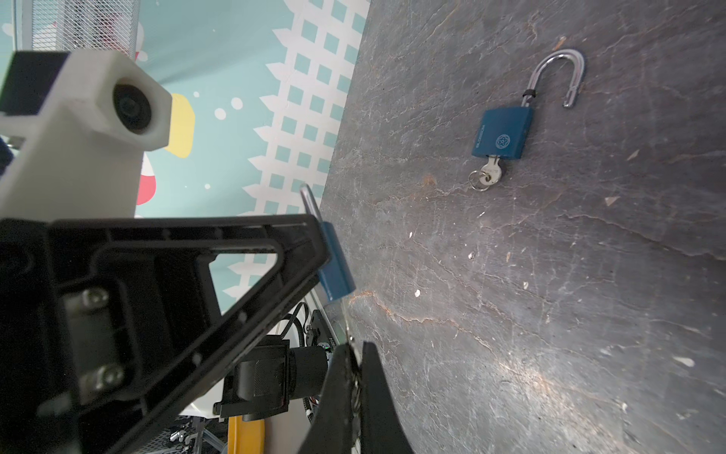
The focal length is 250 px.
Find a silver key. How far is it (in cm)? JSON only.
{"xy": [485, 177], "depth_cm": 20.9}
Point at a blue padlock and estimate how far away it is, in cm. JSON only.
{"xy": [505, 122], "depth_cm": 19.3}
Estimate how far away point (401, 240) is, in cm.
30.2
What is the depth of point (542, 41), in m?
0.19
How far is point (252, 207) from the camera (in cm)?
58.2
